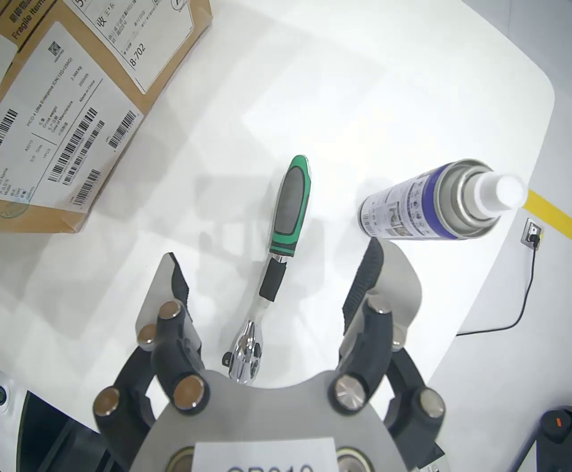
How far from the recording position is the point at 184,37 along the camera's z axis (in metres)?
0.171

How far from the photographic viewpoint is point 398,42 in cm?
19.7

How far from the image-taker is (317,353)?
0.673 ft

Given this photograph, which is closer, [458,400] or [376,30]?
[376,30]

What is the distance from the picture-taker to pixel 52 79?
102mm

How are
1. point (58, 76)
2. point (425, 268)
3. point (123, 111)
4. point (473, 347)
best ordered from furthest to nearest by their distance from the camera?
1. point (473, 347)
2. point (425, 268)
3. point (123, 111)
4. point (58, 76)

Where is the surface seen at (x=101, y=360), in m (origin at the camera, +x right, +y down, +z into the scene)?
(-0.163, 0.113, 0.196)

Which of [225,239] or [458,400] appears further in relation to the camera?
[458,400]

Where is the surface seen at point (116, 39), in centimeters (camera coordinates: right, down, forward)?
(-10.2, -12.6, 12.3)

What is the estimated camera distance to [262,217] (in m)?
0.198

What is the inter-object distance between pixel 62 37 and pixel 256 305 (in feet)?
0.669

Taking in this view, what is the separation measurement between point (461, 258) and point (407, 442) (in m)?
0.214

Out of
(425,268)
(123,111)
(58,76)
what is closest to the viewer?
(58,76)

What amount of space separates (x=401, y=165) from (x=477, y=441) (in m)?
1.381

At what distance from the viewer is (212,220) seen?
0.196m

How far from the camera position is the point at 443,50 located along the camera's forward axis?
0.200 metres

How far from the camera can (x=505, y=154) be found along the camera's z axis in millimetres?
209

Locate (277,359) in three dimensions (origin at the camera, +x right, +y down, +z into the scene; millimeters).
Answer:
(-2, 113, 203)

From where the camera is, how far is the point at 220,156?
194 mm

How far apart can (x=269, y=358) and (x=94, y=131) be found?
0.231 meters

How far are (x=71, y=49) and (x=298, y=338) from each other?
0.840ft

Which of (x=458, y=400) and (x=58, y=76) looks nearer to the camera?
(x=58, y=76)

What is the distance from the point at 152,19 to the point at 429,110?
24.9 centimetres
